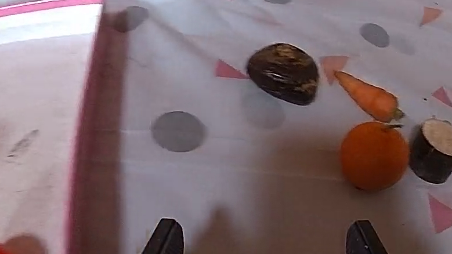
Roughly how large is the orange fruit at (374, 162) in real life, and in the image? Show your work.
True size ~ 3.8 cm
Edges: (374, 121), (374, 191)
Size in the image = 191 - 121 = 70 px
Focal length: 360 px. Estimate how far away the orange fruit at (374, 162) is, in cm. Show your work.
Distance from the camera = focal length * true size / size in the image = 360 * 3.8 / 70 = 19.5 cm
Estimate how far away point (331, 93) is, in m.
0.25
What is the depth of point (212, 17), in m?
0.28
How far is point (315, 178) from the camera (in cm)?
19.6
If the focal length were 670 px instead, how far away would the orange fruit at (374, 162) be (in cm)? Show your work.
Distance from the camera = focal length * true size / size in the image = 670 * 3.8 / 70 = 36.4 cm
